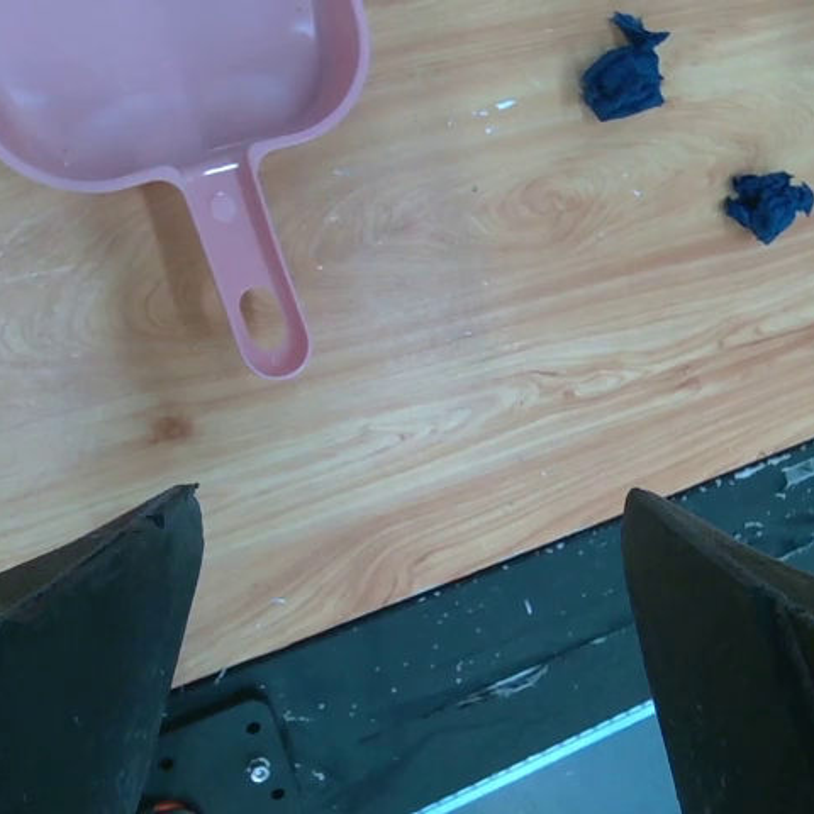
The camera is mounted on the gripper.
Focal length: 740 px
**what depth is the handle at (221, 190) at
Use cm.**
It's roughly 26.0cm from the lens.

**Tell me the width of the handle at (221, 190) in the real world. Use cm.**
Close to 2.5cm.

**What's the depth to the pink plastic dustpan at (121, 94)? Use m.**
I'd say 0.268m.

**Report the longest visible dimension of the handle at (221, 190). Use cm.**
8.0cm end to end.

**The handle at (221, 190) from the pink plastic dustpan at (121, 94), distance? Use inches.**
It comes to 2.2in.

